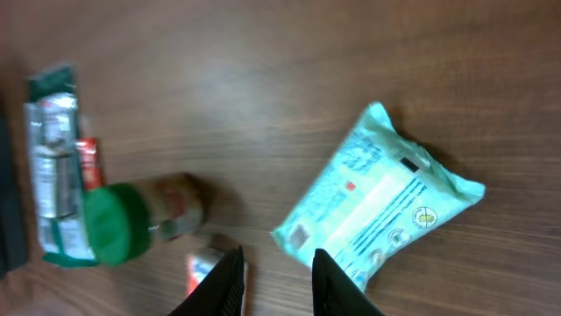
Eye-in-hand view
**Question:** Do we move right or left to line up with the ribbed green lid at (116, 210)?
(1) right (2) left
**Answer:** 2

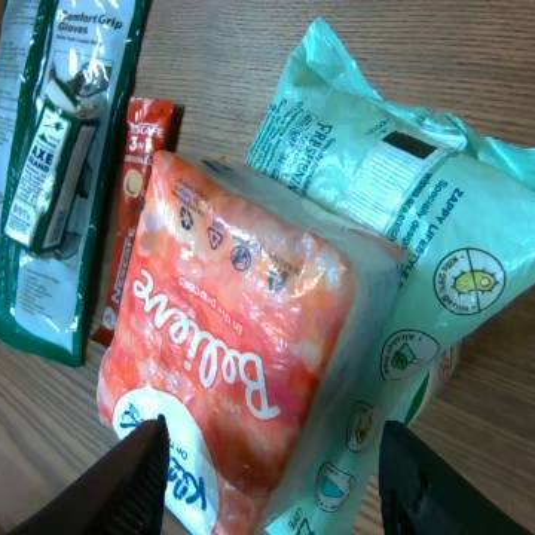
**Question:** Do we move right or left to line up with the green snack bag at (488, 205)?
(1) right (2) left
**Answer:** 1

